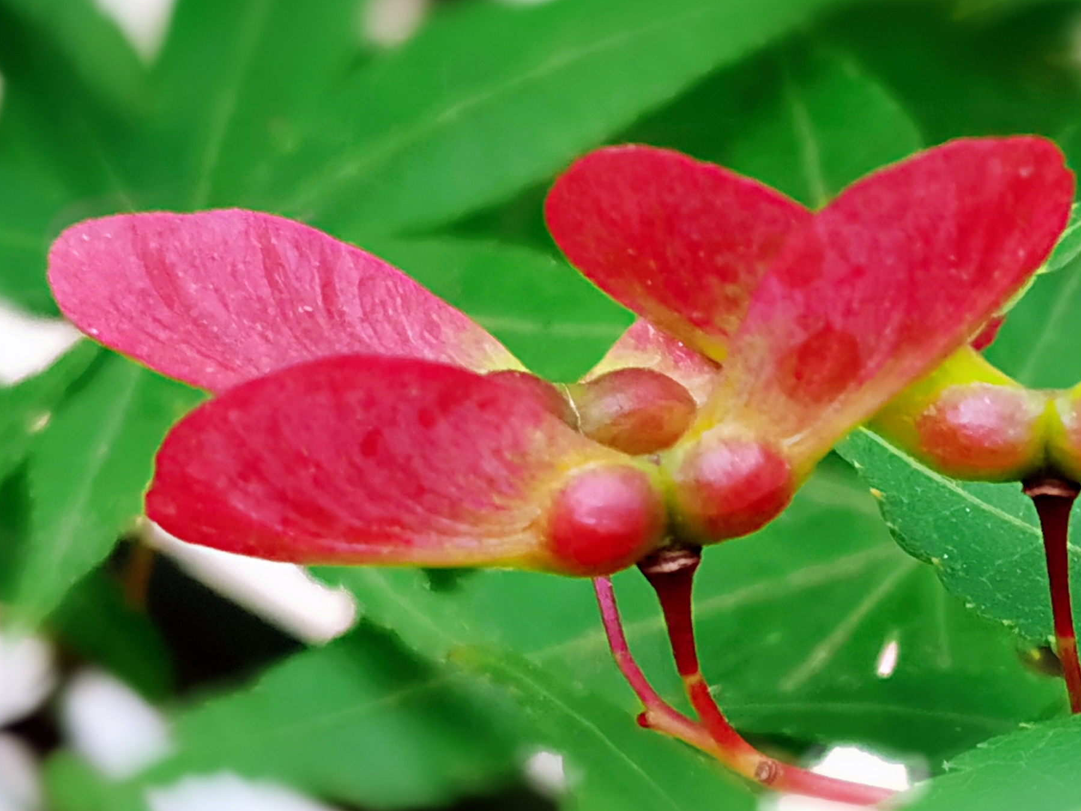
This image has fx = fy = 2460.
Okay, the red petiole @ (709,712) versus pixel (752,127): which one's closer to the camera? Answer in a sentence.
Looking at the red petiole @ (709,712) and pixel (752,127), what sits nearer the lens is the red petiole @ (709,712).

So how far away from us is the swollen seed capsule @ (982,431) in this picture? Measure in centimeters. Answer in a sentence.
The range from the camera to the swollen seed capsule @ (982,431) is 8.0 centimeters.

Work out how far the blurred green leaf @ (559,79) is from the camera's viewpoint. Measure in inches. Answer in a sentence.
From where the picture was taken, the blurred green leaf @ (559,79) is about 4.5 inches away.

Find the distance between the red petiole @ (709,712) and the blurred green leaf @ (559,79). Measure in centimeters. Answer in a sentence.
The distance of the red petiole @ (709,712) from the blurred green leaf @ (559,79) is about 4.1 centimeters.

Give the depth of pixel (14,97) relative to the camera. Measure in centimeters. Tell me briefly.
In camera coordinates, pixel (14,97) has a depth of 12.9 centimeters.

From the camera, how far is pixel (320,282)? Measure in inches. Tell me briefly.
The z-distance from the camera to pixel (320,282) is 3.1 inches.

